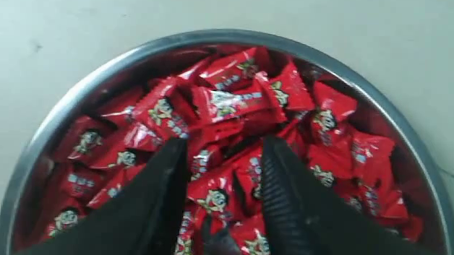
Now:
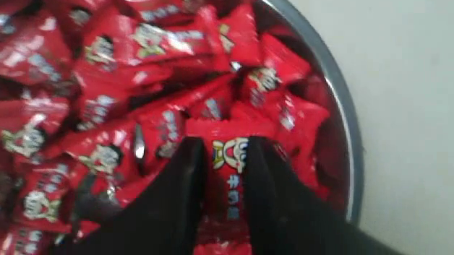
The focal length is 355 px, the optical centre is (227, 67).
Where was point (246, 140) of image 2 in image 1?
moved
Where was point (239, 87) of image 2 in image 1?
[310, 131]
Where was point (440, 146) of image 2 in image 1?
out of view
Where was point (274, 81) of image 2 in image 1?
[333, 120]
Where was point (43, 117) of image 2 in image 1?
hidden
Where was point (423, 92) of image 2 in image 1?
out of view
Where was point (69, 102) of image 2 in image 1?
hidden
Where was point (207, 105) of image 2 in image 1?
hidden
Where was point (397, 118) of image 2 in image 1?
out of view
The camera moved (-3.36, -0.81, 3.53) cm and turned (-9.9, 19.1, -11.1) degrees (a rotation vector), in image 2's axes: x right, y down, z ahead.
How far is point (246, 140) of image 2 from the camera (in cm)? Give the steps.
Same point in image 1: it moved, so can't triangulate
Estimated depth: about 11.2 cm
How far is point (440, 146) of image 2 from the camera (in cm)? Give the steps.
Same point in image 1: out of view, so can't triangulate
Estimated depth: about 23.8 cm
